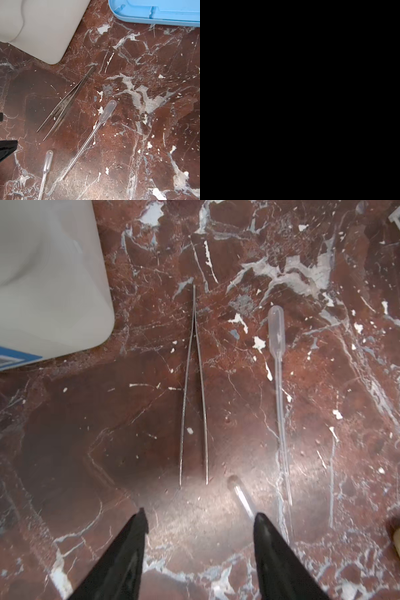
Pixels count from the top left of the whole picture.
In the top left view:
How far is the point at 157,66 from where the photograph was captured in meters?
0.252

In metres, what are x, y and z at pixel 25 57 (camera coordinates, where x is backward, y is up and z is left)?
(-0.346, 0.078, 0.147)

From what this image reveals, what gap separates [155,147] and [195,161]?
0.150 ft

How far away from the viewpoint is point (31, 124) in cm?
31.0

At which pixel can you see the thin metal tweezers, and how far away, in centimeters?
(77,88), 29.0 centimeters

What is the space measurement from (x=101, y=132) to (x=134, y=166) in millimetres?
64

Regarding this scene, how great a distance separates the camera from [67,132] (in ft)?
0.929

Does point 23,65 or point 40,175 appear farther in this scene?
point 23,65

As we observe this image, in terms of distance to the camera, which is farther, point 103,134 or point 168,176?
point 103,134

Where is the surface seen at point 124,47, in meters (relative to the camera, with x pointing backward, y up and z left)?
(-0.275, 0.074, -0.037)

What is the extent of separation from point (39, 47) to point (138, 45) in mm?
142

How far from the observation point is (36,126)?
306 mm

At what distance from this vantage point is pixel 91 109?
27.5 cm

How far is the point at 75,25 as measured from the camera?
0.285 meters

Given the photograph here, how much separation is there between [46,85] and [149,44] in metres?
0.183

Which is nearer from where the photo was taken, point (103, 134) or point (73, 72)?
point (103, 134)

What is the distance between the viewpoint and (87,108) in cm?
27.8

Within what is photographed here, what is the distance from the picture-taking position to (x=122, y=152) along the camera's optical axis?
0.247 meters
